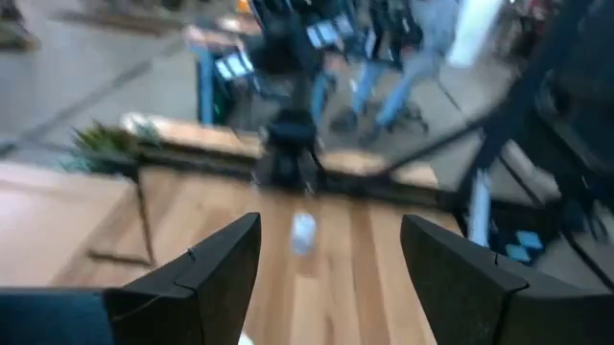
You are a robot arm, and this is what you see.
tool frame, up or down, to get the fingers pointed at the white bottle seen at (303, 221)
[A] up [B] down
[B]
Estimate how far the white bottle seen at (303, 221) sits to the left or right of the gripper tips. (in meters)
0.019 meters to the left
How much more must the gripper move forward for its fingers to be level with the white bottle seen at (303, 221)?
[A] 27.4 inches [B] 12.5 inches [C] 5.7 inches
[B]
